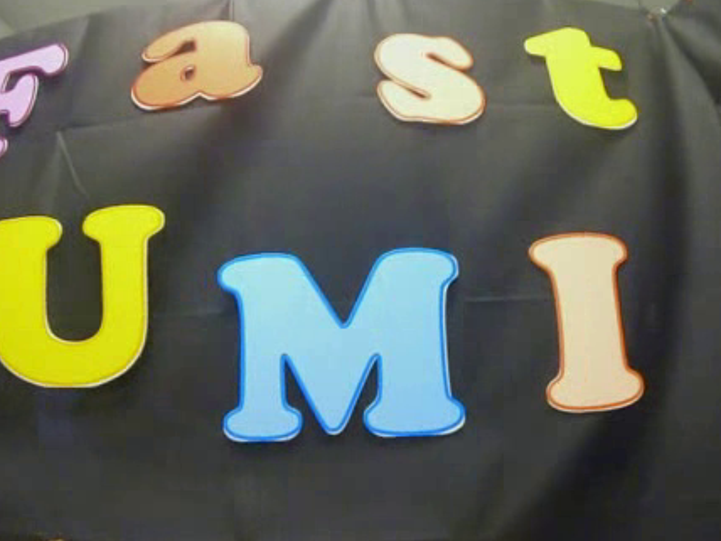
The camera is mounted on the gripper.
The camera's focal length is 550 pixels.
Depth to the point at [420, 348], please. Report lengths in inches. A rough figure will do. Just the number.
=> 30
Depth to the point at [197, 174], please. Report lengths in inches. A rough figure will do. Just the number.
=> 32
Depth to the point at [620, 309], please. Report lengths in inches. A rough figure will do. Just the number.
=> 31
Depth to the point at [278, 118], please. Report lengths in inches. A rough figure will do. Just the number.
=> 34
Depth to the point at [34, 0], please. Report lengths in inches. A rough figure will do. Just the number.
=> 77
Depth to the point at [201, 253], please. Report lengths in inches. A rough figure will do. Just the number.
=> 31
